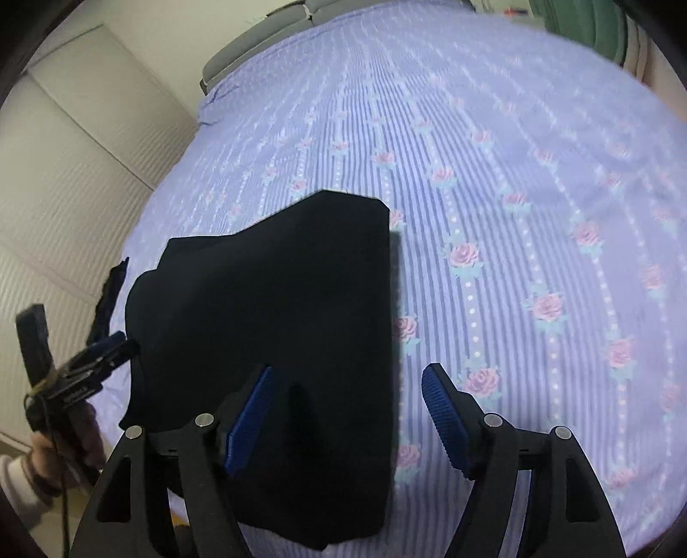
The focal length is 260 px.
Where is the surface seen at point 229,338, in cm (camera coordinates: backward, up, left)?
(-15.1, -2.9, 7.3)

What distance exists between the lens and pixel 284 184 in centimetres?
23.0

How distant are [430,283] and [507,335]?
5.0cm

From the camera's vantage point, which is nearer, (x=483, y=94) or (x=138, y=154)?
(x=483, y=94)

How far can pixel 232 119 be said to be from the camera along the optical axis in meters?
0.56

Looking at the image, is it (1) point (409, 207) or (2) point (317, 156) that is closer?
(1) point (409, 207)

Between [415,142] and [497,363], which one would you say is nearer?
[497,363]

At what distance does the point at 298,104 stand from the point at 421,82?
8.22 inches

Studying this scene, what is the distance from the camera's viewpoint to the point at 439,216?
0.488 ft

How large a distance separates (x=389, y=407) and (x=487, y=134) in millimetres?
201

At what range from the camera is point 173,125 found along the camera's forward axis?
151.7cm

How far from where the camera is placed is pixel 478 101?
0.584 feet

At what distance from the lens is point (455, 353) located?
118 mm

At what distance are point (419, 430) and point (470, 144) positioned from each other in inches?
7.51

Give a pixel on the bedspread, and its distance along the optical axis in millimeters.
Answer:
(536, 193), 125 millimeters

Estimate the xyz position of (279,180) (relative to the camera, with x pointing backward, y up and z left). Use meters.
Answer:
(-0.238, 0.110, 0.066)

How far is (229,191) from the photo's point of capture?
28.5 cm

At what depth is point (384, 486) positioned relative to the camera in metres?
0.10
